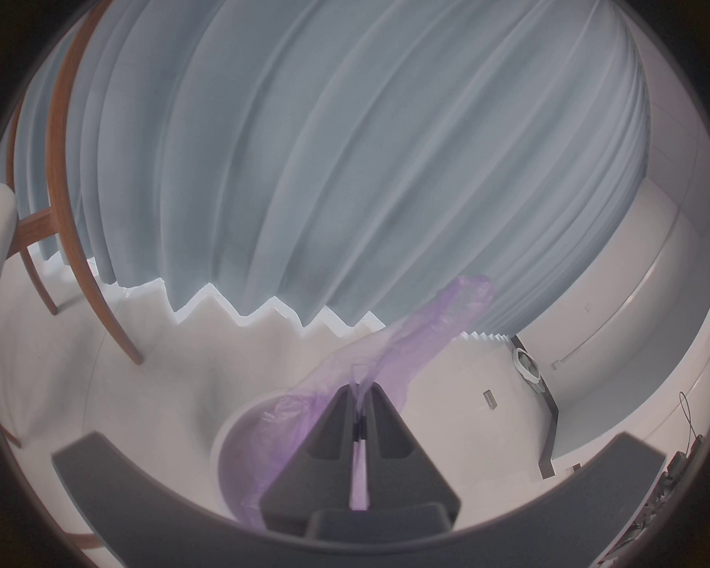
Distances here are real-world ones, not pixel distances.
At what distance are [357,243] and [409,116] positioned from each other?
270 millimetres

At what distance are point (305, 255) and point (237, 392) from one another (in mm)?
378

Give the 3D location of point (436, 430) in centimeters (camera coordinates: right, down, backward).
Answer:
(29.9, 53.4, -56.3)

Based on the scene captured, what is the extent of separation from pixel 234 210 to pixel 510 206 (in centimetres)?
73.4

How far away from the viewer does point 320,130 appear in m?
0.26

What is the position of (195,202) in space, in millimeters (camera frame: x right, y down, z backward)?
(-307, -159, -284)

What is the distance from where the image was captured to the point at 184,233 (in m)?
0.30

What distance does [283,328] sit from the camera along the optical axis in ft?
1.89

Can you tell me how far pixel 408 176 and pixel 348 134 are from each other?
14.1 centimetres

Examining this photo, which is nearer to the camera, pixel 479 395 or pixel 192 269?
pixel 192 269

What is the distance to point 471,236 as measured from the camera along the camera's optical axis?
1.741 ft

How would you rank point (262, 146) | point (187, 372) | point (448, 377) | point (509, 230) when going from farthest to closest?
point (448, 377) > point (509, 230) > point (187, 372) > point (262, 146)

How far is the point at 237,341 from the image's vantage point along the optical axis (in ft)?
1.53

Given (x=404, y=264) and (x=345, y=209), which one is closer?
(x=345, y=209)

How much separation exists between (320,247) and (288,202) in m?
0.13

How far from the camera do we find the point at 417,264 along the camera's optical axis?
0.63m

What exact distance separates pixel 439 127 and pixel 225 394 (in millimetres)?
704

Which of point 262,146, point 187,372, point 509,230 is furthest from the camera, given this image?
point 509,230

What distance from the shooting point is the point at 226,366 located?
16.02 inches

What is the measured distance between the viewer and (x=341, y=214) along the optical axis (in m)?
0.39

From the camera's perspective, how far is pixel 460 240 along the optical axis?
55.1cm

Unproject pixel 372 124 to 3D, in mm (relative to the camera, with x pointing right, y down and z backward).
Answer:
(34, -303, -296)

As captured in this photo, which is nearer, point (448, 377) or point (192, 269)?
point (192, 269)
